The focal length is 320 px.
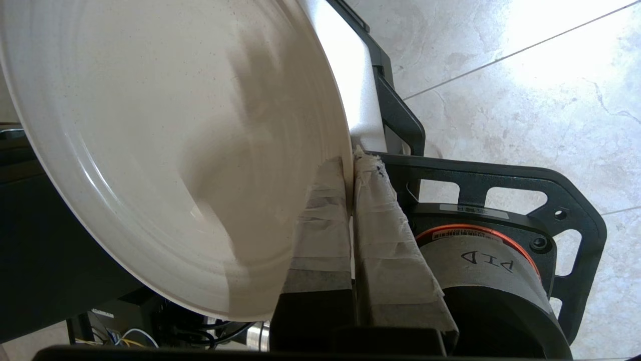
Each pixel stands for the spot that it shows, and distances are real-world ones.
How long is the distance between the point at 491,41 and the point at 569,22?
4.63 inches

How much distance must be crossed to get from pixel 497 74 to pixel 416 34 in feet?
0.551

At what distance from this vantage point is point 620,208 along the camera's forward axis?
1.985ft

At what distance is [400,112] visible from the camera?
0.466 m

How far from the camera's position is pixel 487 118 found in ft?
2.056

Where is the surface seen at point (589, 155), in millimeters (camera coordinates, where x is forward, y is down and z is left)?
(591, -49, -497)

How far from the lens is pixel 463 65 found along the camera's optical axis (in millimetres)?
608

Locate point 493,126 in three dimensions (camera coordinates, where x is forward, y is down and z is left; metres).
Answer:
(0.628, -0.108, -0.335)

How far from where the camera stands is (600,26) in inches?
20.53

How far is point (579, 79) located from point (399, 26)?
33.0cm

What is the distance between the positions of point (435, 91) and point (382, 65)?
0.761 feet

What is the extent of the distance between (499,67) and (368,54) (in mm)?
304

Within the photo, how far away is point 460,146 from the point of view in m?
0.662

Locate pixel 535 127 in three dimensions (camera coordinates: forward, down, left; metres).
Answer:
(0.604, -0.103, -0.405)

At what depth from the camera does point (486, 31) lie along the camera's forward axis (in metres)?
0.575

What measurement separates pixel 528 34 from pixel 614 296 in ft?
1.878

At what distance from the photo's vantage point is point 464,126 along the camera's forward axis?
64.5 centimetres

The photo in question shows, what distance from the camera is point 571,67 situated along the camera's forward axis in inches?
21.82
